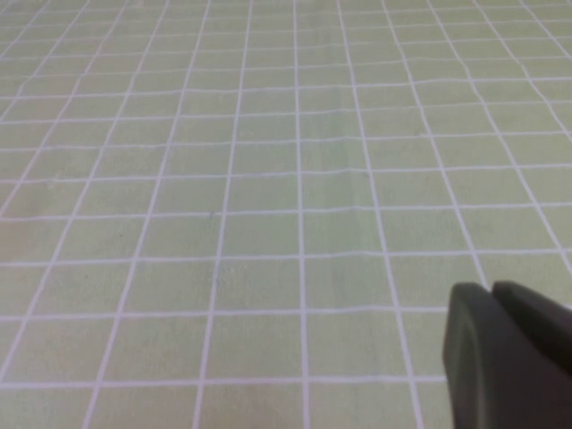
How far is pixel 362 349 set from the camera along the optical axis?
26.4 cm

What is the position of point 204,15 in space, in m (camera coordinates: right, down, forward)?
(-0.084, -0.220, 0.570)

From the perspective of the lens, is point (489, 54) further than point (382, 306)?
Yes

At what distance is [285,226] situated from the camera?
33.1cm

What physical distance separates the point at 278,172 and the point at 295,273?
3.74 inches

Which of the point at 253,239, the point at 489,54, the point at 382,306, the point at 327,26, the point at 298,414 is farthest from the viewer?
the point at 327,26

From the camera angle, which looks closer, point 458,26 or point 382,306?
point 382,306

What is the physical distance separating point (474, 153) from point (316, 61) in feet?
0.59

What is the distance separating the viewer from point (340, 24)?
1.775 feet

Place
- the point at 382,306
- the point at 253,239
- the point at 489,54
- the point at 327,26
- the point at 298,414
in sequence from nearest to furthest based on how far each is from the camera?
1. the point at 298,414
2. the point at 382,306
3. the point at 253,239
4. the point at 489,54
5. the point at 327,26

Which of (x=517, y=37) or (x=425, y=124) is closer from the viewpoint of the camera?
(x=425, y=124)

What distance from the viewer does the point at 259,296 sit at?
0.957 feet

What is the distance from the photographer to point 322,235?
324mm

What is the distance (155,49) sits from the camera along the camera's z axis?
517 mm

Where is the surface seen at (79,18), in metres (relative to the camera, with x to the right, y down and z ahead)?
(-0.216, -0.220, 0.578)

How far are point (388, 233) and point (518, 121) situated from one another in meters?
0.16

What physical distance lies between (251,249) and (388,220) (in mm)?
86

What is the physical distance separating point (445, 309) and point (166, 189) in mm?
194

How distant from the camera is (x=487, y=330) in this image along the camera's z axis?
0.297 feet

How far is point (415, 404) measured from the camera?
24.2 centimetres

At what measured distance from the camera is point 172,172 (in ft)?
1.24

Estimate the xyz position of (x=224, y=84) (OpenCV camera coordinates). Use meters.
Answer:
(-0.051, -0.121, 0.464)

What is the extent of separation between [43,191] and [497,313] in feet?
1.11
